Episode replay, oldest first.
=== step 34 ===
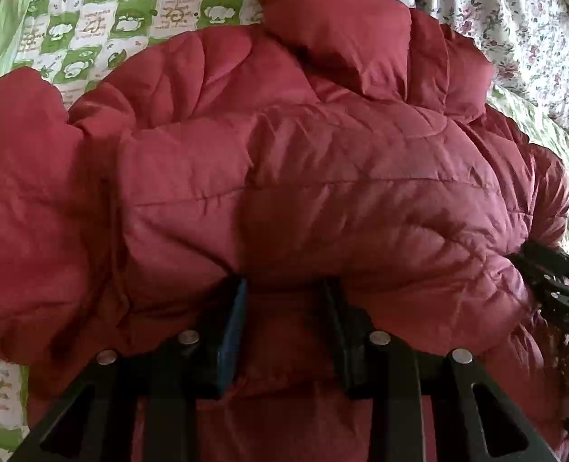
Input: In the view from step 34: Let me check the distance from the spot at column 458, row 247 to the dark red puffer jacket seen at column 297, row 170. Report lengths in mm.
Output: 88
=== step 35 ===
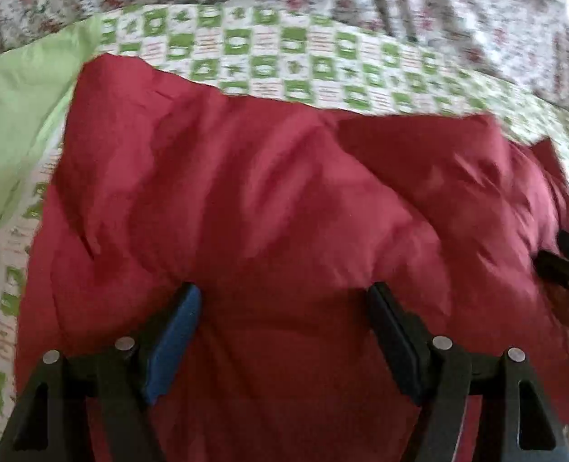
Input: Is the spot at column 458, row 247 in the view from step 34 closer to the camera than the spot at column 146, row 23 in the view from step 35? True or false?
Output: True
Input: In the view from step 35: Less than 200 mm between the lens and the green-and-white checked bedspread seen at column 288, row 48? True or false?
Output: False
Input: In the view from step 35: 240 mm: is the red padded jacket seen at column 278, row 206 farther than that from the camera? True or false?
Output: False
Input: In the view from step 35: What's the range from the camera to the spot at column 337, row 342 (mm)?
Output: 99
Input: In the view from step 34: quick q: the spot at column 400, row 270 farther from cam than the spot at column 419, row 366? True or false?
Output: True
